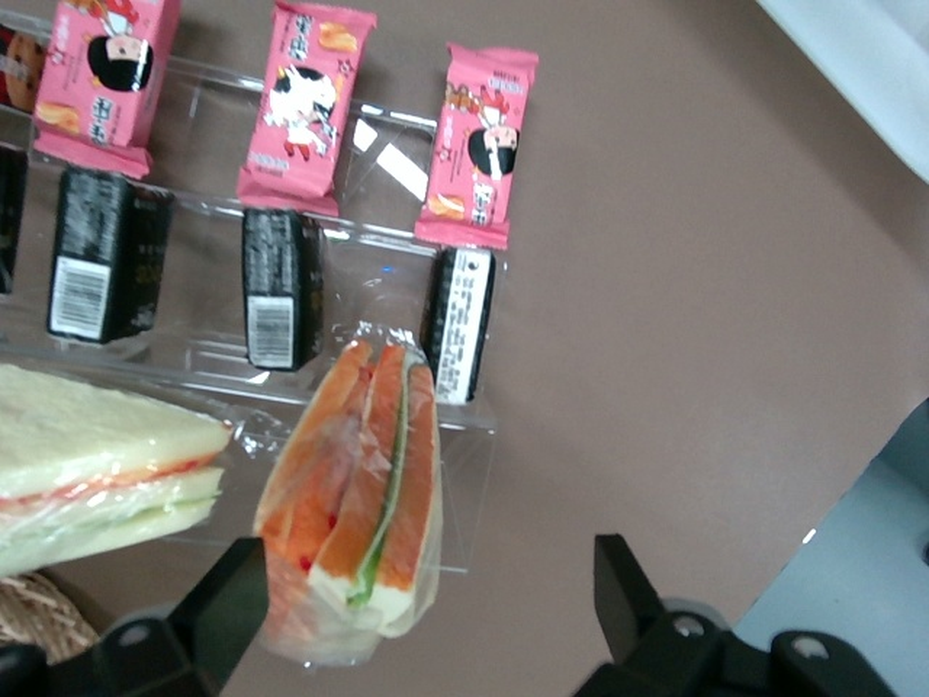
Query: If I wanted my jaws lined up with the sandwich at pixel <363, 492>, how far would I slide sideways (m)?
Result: left: 0.024 m
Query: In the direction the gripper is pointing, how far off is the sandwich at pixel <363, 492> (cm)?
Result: about 2.0 cm
